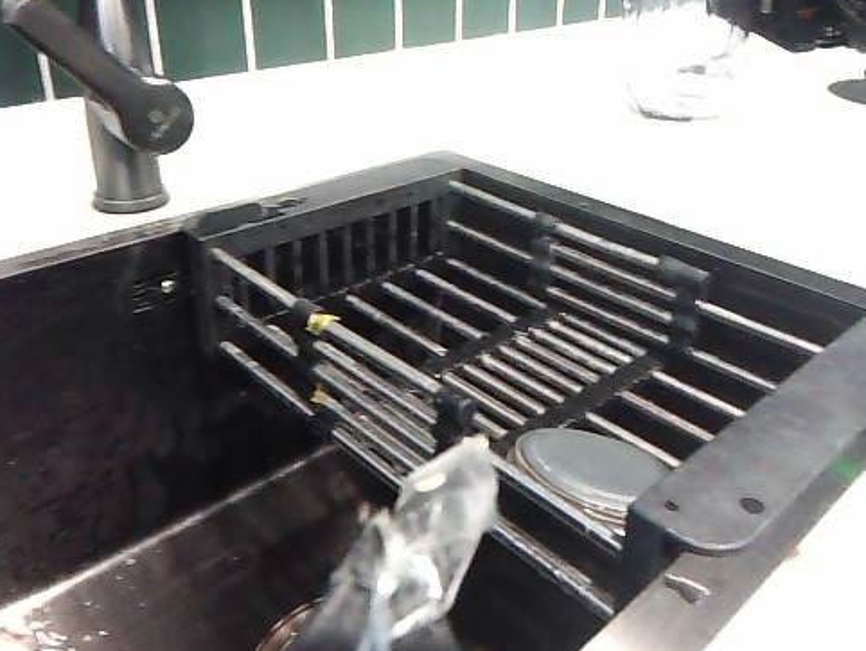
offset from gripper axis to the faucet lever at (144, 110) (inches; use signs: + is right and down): -7, 3
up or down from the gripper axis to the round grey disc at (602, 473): down
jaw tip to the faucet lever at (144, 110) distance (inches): 16
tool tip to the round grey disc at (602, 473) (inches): 12
